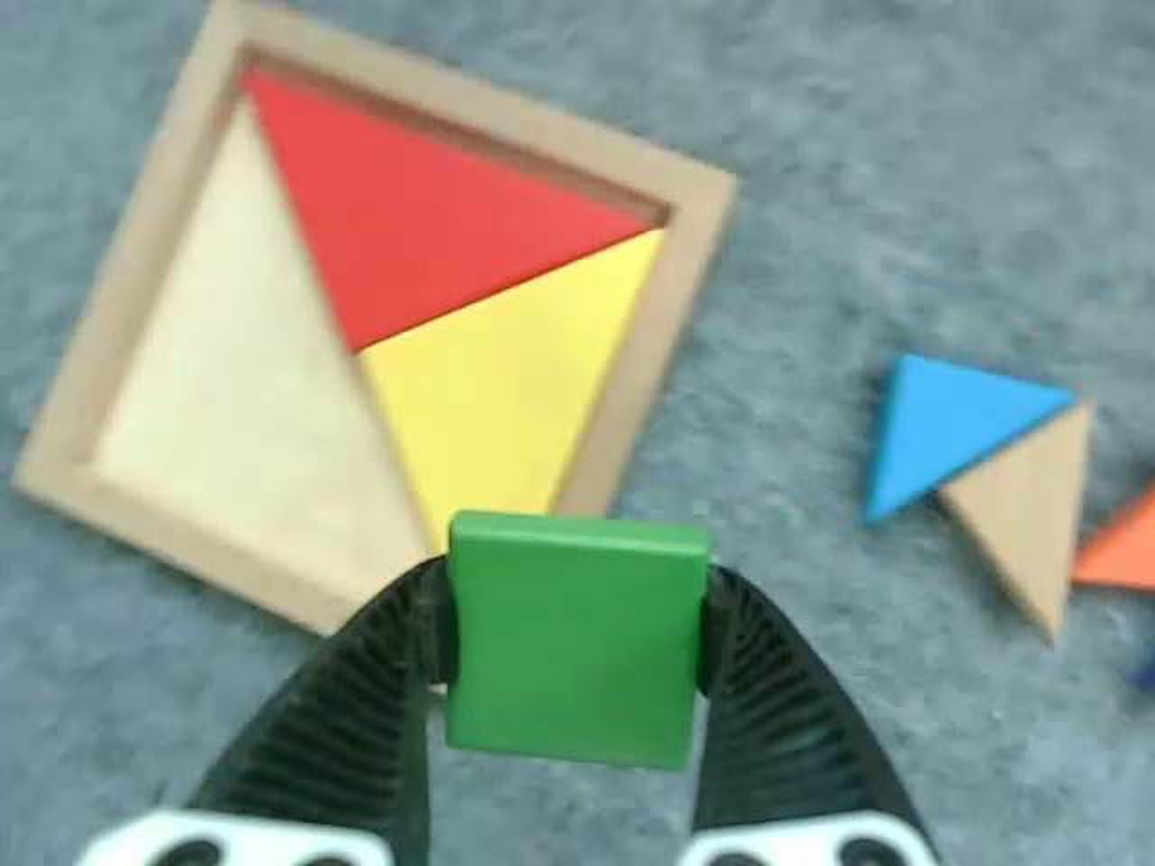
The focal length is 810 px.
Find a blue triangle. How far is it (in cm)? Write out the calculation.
Position in the image: (951, 414)
Endpoints: (909, 354), (972, 462)
Size in pixels = sqrt((972 - 909)**2 + (462 - 354)**2) = 125 px
Actual size ~ 2.4 cm
Depth = focal length * actual size / size in pixels = 810 * 2.4 / 125 = 15.6 cm
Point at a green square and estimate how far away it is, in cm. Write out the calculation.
Position in the image: (574, 608)
Endpoints: (459, 627), (698, 650)
Size in pixels = sqrt((698 - 459)**2 + (650 - 627)**2) = 240 px
Actual size ~ 3.2 cm
Depth = focal length * actual size / size in pixels = 810 * 3.2 / 240 = 10.8 cm
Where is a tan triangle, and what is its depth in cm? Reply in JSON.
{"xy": [1020, 500], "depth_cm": 15.3}
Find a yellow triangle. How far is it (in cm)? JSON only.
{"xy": [488, 388], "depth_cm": 16.4}
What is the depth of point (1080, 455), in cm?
15.2
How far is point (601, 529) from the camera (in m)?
0.109
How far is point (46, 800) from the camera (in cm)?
17.9
